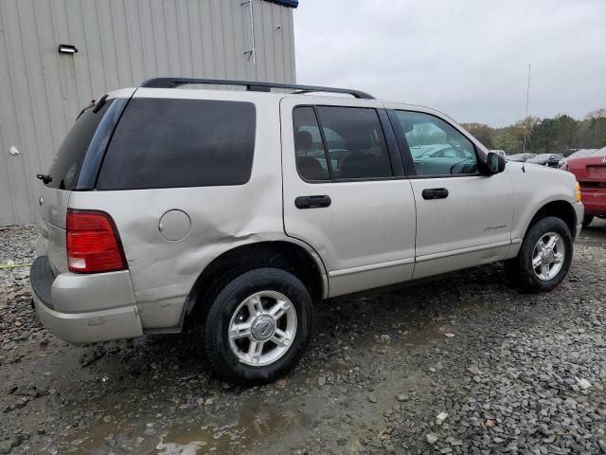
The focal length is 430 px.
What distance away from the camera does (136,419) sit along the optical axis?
246cm

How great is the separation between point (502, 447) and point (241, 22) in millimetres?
9281

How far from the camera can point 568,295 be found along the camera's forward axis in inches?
164

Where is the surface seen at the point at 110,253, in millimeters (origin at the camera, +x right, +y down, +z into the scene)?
(-995, 134, 2221)

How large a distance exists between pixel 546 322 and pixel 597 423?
139 centimetres

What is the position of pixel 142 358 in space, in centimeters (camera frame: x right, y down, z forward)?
(-118, 97, 317)

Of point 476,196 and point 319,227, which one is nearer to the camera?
point 319,227

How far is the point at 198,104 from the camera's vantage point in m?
2.56

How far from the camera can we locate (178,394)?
2.71 meters

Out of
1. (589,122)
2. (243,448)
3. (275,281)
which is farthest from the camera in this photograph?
(589,122)

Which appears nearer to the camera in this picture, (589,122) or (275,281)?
(275,281)

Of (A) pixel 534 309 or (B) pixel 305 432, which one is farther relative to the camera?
(A) pixel 534 309

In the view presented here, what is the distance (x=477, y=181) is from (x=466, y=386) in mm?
1686

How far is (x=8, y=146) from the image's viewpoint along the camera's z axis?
7320mm

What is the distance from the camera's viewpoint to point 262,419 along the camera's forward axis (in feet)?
7.98

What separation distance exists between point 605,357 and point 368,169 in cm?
208

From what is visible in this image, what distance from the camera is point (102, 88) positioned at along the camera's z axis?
7918mm

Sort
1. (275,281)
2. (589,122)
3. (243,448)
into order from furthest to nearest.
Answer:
1. (589,122)
2. (275,281)
3. (243,448)

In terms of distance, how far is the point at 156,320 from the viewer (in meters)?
2.42

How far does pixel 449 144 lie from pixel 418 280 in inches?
46.4

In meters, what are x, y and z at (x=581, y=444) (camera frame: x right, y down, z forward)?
(1.39, 1.08, 2.14)

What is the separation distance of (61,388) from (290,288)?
1639 mm

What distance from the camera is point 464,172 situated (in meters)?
3.57
